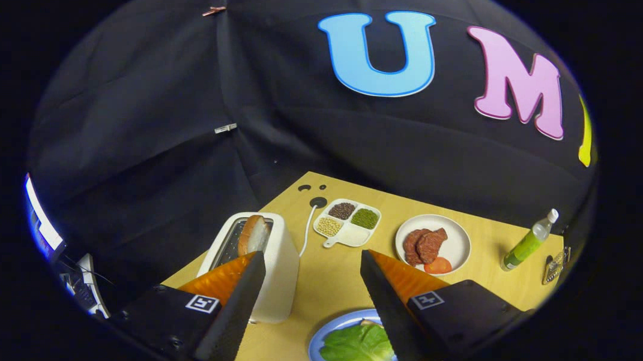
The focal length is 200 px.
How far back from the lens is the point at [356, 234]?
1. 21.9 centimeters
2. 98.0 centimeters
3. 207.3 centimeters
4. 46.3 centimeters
4
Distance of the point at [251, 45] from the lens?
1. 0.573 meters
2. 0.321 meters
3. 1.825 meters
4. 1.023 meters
1
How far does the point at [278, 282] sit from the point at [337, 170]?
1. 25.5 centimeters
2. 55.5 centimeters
2
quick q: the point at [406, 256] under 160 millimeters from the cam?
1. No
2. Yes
1
